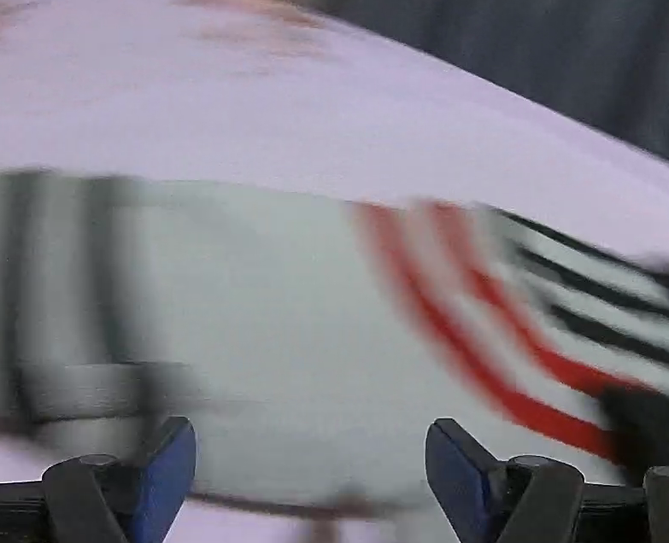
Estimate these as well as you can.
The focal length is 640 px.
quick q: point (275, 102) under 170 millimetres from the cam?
No
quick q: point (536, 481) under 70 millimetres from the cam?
No
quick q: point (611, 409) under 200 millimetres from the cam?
No
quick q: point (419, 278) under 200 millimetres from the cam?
No
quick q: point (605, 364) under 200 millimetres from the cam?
No
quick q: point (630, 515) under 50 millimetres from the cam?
No
